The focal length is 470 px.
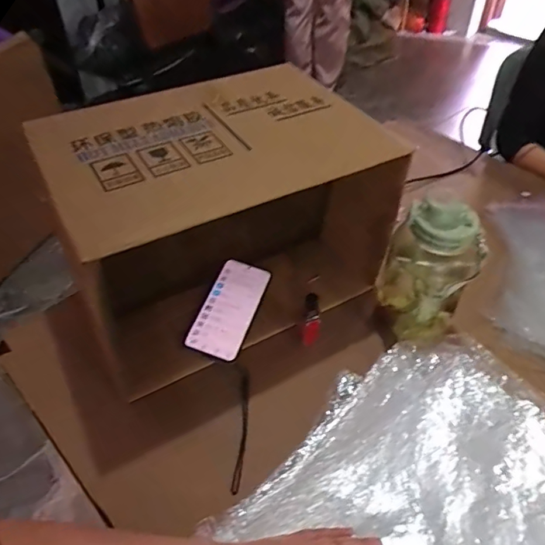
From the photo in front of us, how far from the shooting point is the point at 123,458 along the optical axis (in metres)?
0.543

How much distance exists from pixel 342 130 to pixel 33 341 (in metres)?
0.504

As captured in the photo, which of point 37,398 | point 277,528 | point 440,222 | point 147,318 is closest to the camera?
point 277,528

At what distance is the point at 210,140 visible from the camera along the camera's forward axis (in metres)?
0.546

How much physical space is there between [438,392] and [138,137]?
0.473 meters

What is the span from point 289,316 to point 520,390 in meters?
0.309

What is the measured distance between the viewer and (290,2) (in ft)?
7.098

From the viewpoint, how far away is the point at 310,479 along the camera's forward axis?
1.648 ft

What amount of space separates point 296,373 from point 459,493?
0.231 metres

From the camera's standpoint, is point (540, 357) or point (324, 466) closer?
point (324, 466)

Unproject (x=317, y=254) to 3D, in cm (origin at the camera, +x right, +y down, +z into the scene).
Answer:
(6.9, -2.8, 71.8)

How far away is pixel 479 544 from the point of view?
1.520 ft

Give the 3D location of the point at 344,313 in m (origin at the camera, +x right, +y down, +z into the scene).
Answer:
(0.106, 0.060, 0.687)

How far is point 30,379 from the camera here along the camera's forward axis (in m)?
0.617

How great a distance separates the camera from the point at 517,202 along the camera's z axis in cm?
86.1

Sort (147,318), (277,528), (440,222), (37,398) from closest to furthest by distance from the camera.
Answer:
(277,528)
(440,222)
(37,398)
(147,318)

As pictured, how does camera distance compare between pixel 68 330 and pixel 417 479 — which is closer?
pixel 417 479

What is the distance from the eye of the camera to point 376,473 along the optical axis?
1.676 feet

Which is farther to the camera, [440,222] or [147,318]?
[147,318]

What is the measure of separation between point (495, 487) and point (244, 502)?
0.876 feet

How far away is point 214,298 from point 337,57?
81.51 inches

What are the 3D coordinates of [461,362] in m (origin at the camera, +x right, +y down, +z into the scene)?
(0.240, 0.114, 0.592)

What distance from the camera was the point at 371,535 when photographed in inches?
18.50
